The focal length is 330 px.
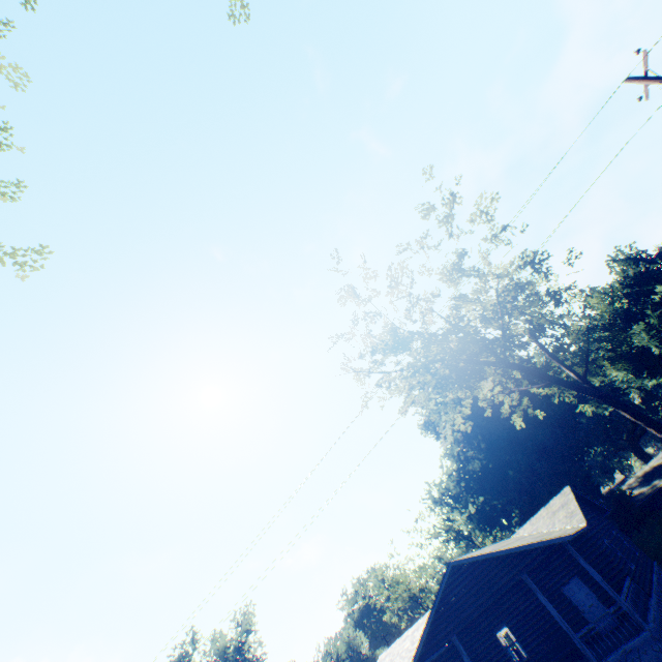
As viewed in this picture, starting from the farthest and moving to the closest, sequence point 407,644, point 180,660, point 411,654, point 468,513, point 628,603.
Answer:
point 180,660 > point 468,513 > point 407,644 > point 411,654 > point 628,603

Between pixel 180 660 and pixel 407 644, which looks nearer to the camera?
pixel 407 644

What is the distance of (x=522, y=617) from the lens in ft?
61.8

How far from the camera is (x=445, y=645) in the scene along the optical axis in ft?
64.8

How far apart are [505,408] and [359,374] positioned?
11129 mm

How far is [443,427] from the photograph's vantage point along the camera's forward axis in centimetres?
4347

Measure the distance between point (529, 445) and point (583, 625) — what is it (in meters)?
24.3

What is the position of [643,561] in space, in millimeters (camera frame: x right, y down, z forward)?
(19970, 14688, 21125)

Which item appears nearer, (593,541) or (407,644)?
(593,541)

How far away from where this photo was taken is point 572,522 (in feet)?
61.0

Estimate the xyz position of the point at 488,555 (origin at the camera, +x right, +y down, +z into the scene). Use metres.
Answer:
(7.73, 11.02, 16.22)

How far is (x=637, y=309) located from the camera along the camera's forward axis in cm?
5331

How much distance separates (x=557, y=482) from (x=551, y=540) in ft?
100

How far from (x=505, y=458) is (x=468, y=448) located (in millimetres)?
5725

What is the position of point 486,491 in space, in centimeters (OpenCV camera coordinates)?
(1639, 1693, 3484)

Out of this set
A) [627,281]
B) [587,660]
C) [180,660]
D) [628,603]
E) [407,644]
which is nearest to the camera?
[628,603]

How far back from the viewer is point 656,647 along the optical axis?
14766 mm

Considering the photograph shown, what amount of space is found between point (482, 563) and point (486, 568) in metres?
0.26

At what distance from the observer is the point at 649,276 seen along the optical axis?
48.3 m

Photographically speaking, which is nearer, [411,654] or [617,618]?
[617,618]

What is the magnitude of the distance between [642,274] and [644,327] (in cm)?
1190

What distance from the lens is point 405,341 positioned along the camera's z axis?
18.2 m

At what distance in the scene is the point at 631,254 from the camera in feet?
180
